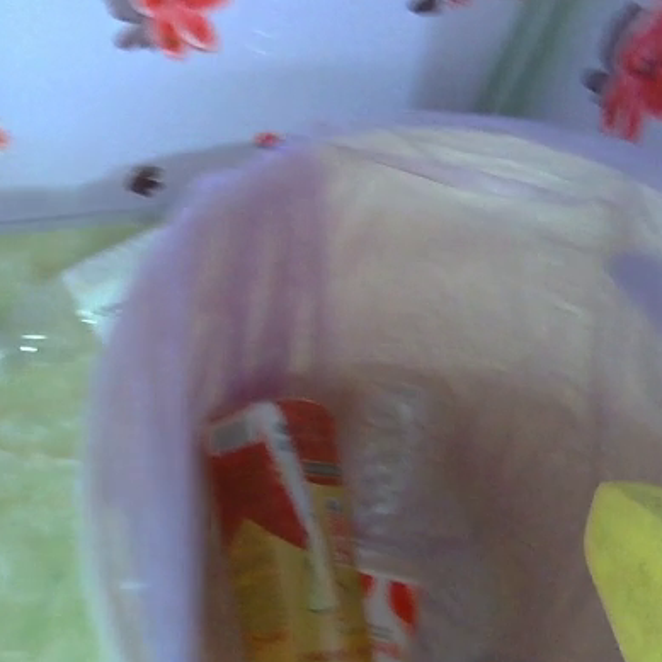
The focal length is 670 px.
Fingertips: closer than 10 cm to the red-and-yellow label near (273, 536)?
[A] No
[B] Yes
A

